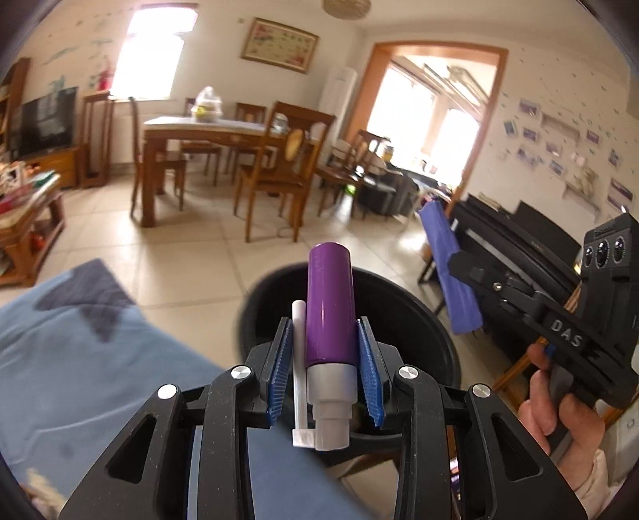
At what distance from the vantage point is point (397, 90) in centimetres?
321.9

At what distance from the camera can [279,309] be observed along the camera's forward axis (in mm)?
309

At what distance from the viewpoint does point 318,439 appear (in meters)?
0.087

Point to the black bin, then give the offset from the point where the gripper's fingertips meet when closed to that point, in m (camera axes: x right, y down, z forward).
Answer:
(423, 315), offset (0.152, 0.034, 0.204)

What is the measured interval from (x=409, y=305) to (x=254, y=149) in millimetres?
2857

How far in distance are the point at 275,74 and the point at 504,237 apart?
3.176 m

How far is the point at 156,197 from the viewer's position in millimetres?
1922

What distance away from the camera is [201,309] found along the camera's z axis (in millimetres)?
1122

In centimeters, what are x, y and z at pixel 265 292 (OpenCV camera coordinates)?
(-6.3, 2.7, 28.1)

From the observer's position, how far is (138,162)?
1.435 m

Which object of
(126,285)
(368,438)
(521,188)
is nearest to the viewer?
(368,438)

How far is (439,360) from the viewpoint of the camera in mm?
292

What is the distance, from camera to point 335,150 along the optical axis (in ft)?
9.802

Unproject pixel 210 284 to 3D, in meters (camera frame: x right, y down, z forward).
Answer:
(-0.613, 0.085, 1.281)

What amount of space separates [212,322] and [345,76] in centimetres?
324.0

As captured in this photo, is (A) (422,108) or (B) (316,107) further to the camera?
(A) (422,108)

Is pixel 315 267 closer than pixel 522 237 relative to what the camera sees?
Yes

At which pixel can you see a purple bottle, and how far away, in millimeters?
(329, 306), 108 millimeters

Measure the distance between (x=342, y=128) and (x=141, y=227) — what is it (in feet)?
9.555
